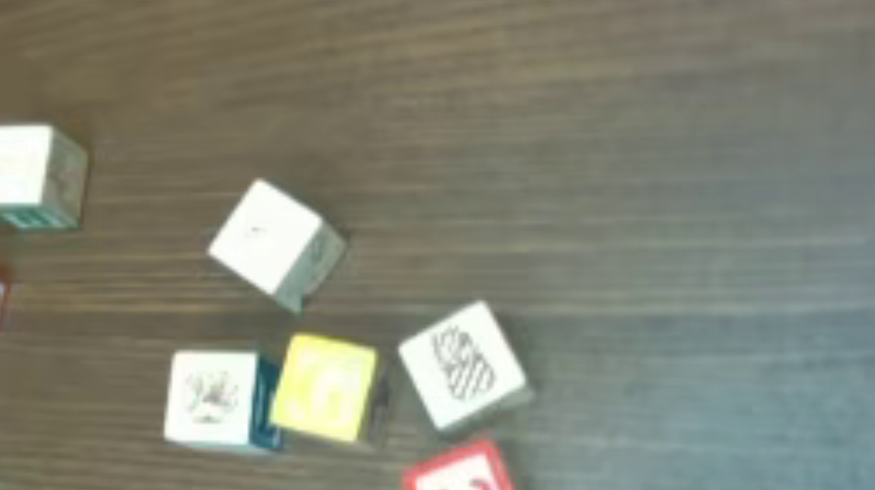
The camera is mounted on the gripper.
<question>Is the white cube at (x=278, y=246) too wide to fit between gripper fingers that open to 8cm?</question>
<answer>nope</answer>
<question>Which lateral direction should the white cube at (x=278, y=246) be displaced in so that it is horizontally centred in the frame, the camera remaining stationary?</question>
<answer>right</answer>
